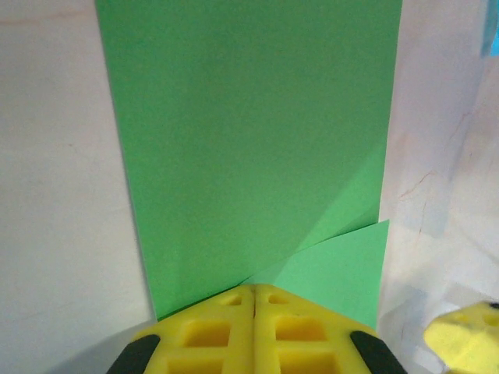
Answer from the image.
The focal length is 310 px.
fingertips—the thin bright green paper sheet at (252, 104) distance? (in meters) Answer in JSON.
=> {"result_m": 0.058}
